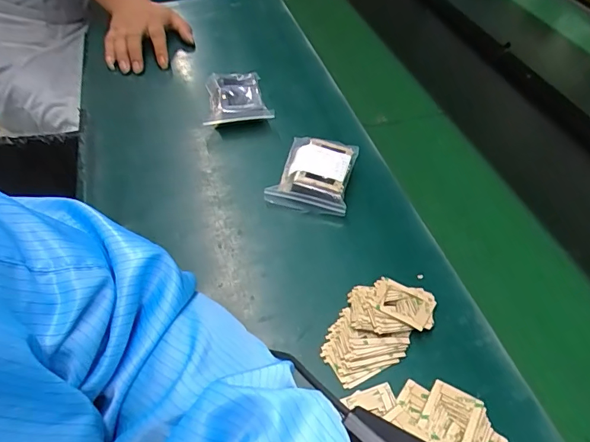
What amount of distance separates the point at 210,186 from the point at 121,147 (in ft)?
0.462

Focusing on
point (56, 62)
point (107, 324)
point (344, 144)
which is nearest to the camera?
point (107, 324)

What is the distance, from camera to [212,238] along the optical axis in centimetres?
47.5

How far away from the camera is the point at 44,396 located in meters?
0.225

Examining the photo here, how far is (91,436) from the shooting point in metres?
0.254

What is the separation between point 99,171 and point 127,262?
0.310 metres

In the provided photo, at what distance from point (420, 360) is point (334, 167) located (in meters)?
0.225

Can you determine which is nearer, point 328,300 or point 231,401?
point 231,401

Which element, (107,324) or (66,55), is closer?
(107,324)

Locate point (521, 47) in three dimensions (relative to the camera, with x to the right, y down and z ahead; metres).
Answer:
(0.610, -0.468, 1.177)

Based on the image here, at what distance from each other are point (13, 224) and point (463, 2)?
1.138m

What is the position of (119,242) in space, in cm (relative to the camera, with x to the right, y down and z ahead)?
(-11.3, 1.4, 29.6)

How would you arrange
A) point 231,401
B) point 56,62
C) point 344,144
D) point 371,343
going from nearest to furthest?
point 231,401
point 371,343
point 344,144
point 56,62

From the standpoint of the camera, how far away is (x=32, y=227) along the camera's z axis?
0.841 ft

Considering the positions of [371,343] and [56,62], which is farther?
[56,62]

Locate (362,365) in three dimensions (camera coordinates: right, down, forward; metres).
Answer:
(0.056, 0.121, 0.374)

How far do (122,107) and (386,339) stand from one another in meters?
0.499

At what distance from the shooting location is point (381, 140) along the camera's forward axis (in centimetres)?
57.4

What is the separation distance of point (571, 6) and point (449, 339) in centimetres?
91.7

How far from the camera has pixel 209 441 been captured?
0.754ft

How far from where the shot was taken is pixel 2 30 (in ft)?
3.525

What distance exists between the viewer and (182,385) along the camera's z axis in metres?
0.262

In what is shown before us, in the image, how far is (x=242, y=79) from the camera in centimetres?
60.6
